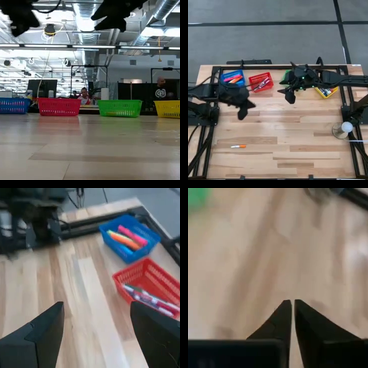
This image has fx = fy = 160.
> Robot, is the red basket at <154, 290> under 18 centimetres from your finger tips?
nope
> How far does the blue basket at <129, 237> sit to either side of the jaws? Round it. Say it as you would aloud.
fourteen centimetres right
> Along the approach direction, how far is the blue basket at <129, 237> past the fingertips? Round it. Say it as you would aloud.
forty-two centimetres
